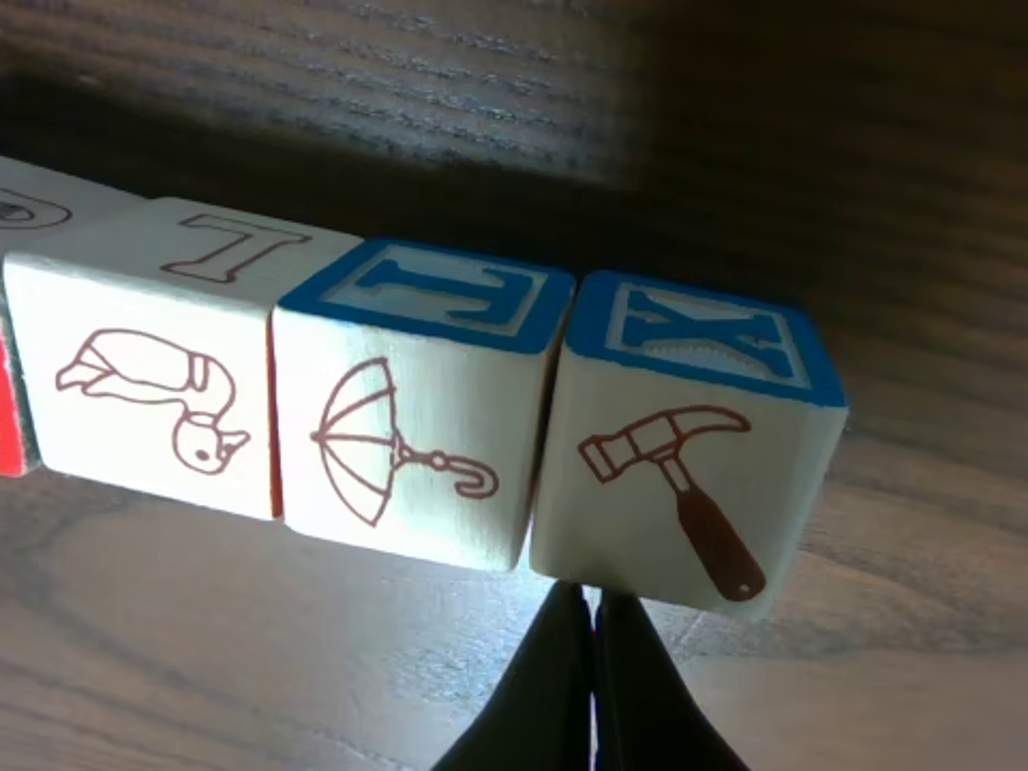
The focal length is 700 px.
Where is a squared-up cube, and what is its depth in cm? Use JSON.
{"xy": [699, 414], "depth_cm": 7.2}
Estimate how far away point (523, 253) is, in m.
0.099
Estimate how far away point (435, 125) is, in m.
0.093
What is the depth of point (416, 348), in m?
0.073
